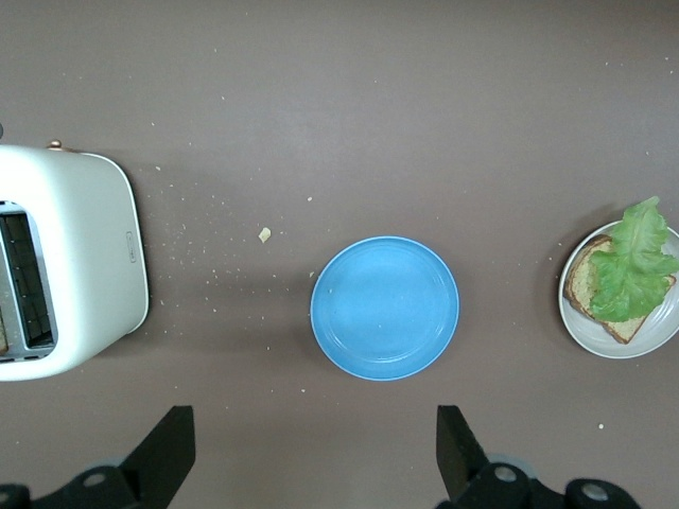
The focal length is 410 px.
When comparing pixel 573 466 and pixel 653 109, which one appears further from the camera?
pixel 573 466

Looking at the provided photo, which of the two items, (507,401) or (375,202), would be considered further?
(507,401)

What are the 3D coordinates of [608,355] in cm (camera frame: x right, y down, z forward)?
(37.7, 13.7, 57.8)

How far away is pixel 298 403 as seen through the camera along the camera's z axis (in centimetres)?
58.5

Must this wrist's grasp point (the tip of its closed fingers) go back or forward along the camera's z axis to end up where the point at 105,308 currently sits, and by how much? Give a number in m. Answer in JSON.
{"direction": "forward", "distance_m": 0.264}

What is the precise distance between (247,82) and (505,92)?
33.2 centimetres

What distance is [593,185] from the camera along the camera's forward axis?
0.56 meters

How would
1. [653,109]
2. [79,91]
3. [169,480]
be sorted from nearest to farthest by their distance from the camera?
[169,480]
[79,91]
[653,109]

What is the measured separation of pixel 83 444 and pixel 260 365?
0.28m

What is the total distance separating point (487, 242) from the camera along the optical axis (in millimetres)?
564

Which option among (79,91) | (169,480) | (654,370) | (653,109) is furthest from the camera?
(654,370)

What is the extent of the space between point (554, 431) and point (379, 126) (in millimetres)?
517

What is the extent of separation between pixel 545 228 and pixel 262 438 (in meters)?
0.50

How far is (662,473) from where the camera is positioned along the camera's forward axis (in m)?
0.64

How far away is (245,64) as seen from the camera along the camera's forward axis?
50.8 centimetres

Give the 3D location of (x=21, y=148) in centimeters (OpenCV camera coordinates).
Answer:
(-29.1, -10.0, 36.9)

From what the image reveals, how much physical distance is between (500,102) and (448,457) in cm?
51.3

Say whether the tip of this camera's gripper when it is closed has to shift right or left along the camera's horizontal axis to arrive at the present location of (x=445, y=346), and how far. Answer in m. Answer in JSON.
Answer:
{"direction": "right", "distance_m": 0.149}

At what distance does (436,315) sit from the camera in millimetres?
565

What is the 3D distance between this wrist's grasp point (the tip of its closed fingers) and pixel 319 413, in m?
0.45

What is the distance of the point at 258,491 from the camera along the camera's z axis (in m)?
0.60

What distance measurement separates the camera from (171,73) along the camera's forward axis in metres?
0.50

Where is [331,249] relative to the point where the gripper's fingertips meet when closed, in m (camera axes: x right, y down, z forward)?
(-0.005, -0.075, 0.388)

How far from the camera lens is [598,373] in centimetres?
60.6

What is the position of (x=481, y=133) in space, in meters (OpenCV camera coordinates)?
(0.182, -0.166, 0.539)

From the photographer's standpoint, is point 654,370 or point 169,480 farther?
point 654,370

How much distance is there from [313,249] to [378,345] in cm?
16.1
